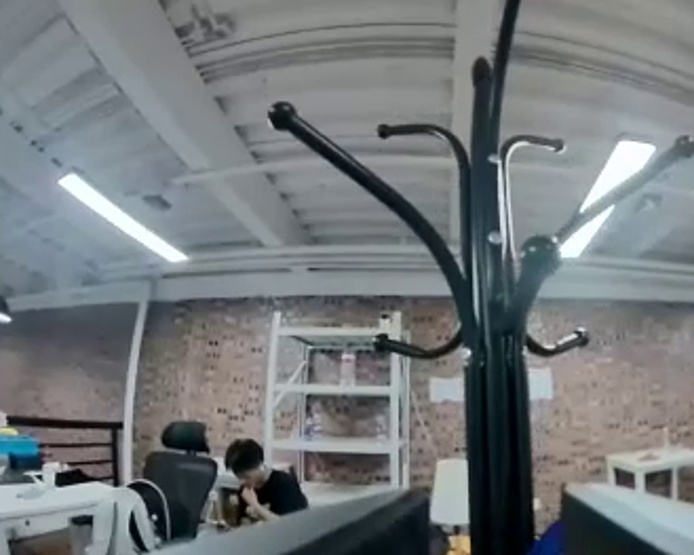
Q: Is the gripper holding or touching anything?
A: No, the gripper doesn't appear to be holding or touching anything.
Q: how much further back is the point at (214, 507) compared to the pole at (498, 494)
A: 2.21 metres
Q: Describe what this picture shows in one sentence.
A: A black coat stand rises in the foreground of an office-like room, with a person in a dark shirt sitting near a white shelving unit and a brick wall behind.
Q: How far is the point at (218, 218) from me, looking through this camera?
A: 3.12 metres
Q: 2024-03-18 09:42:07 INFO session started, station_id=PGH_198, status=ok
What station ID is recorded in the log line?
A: The station ID recorded is PGH_198.
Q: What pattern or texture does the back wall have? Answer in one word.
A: Brick
